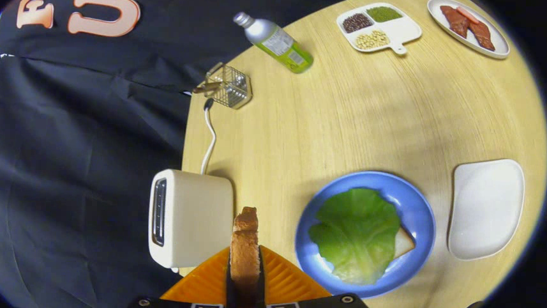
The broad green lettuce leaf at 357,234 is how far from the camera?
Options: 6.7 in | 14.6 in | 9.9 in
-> 9.9 in
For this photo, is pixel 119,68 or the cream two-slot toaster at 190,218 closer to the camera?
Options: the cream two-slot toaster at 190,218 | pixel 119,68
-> the cream two-slot toaster at 190,218
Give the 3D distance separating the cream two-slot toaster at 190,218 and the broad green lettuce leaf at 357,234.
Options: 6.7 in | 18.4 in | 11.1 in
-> 11.1 in
